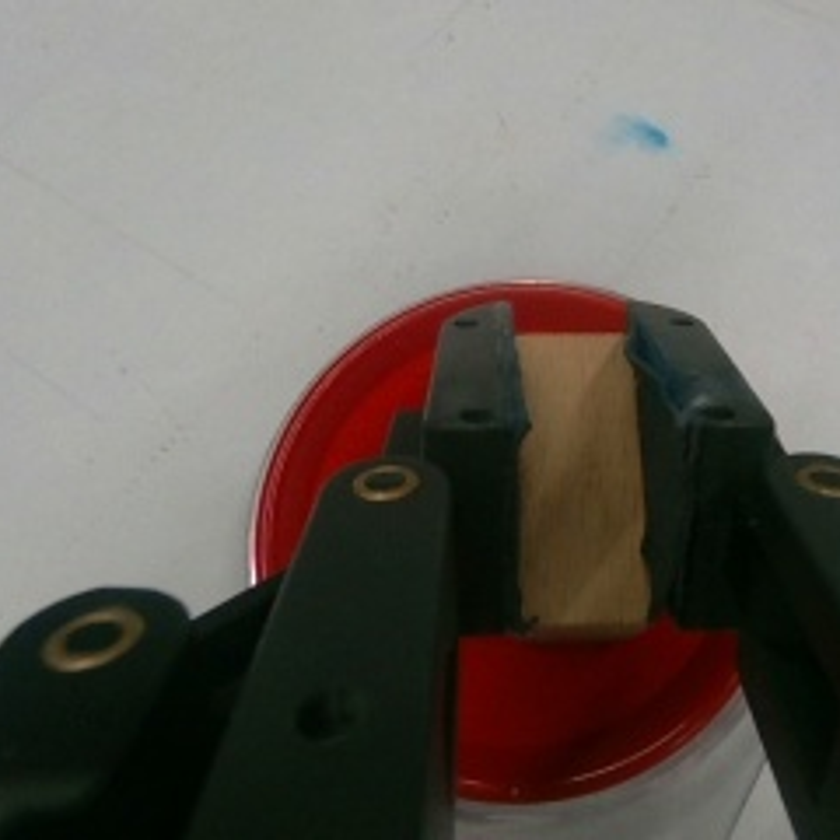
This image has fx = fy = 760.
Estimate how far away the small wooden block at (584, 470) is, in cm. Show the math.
True size ≈ 3.8 cm
Endpoints: (584, 334), (584, 638)
Apparent size = 638 - 334 = 304 px
Depth = focal length * true size / apparent size = 760 * 3.8 / 304 = 9.5 cm
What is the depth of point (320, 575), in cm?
6.1
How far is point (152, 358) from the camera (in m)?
0.139
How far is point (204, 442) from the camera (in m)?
0.132
